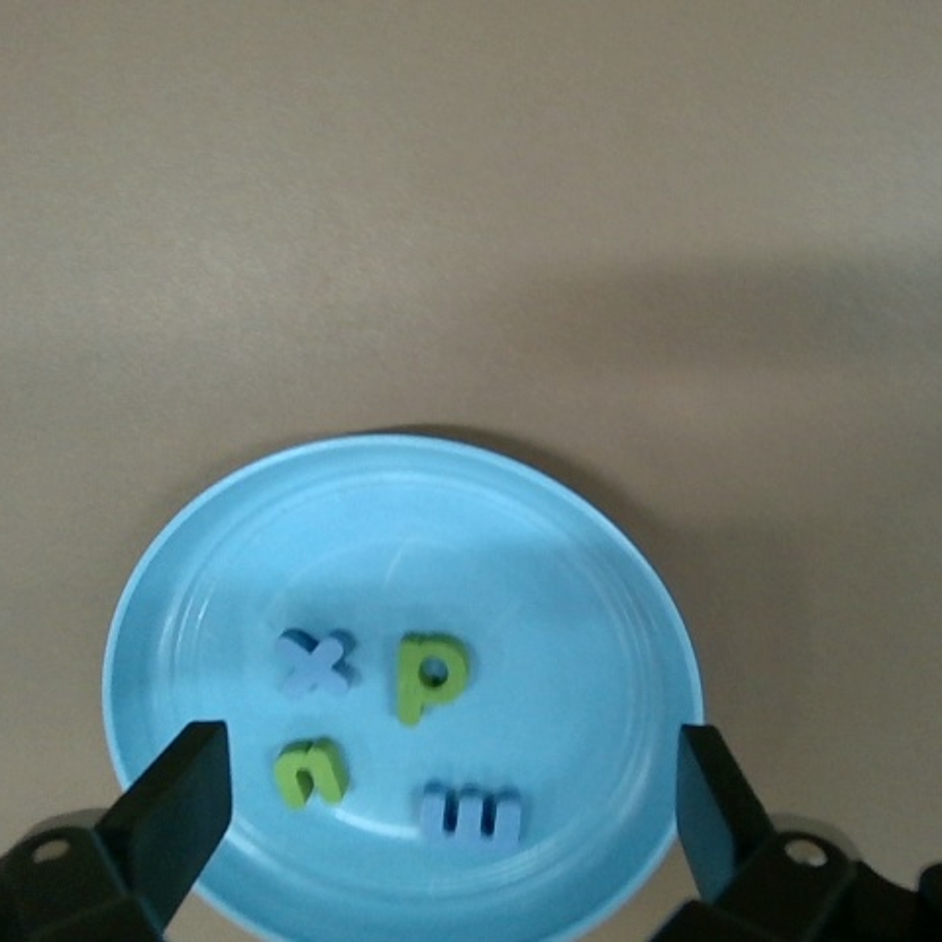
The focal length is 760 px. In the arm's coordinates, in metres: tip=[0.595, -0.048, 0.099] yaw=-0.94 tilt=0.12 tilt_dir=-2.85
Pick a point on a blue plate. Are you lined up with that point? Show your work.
Blue plate: pixel (366, 540)
Spot straight below the gripper: (482, 600)
Gap right in the picture ~ -0.038 m
Gap up in the picture ~ 0.022 m
Picture right, in the arm's axes = (cos(yaw), sin(yaw)) = (cos(-0.94), sin(-0.94)) = (0.590, -0.808)
Picture up, in the arm's axes = (-sin(yaw), cos(yaw)) = (0.808, 0.590)
Move = gap right * picture right + gap up * picture up = -0.038 * (0.590, -0.808) + 0.022 * (0.808, 0.590) = (-0.005, 0.044) m
Target = tip + move = (0.595, -0.048) + (-0.005, 0.044) = (0.590, -0.004) m
Distance to move = sqrt((-0.005)**2 + 0.044**2) = 0.044 m
Lined up (within 0.02 m)? 0.044 >= 0.02, so no
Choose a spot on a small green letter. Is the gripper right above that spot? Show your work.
Small green letter: pixel (430, 662)
Spot straight below the gripper: (482, 600)
Gap right in the picture ~ -0.019 m
Gap up in the picture ~ -0.022 m
Picture right, in the arm's axes = (cos(yaw), sin(yaw)) = (cos(-0.94), sin(-0.94)) = (0.590, -0.808)
Picture up, in the arm's axes = (-sin(yaw), cos(yaw)) = (0.808, 0.590)
Move = gap right * picture right + gap up * picture up = -0.019 * (0.590, -0.808) + (-0.022) * (0.808, 0.590) = (-0.029, 0.002) m
Target = tip + move = (0.595, -0.048) + (-0.029, 0.002) = (0.566, -0.046) m
Distance to move = sqrt((-0.029)**2 + 0.002**2) = 0.029 m
Lined up (within 0.02 m)? 0.029 >= 0.02, so no
